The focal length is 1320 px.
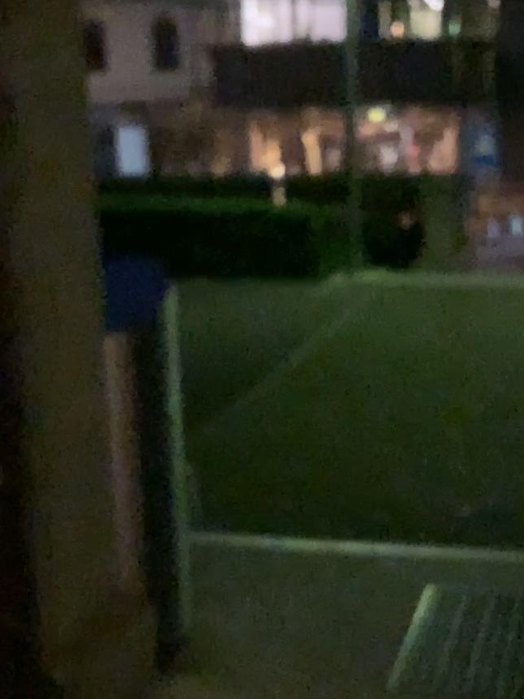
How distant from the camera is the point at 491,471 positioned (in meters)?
4.51

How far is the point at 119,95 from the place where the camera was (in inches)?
122

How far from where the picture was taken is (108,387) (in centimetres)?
320

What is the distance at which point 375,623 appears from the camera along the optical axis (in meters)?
3.70

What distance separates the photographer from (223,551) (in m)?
4.33

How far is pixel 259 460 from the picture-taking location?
4883 millimetres

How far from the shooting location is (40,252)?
2.76 metres

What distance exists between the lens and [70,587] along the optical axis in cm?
296
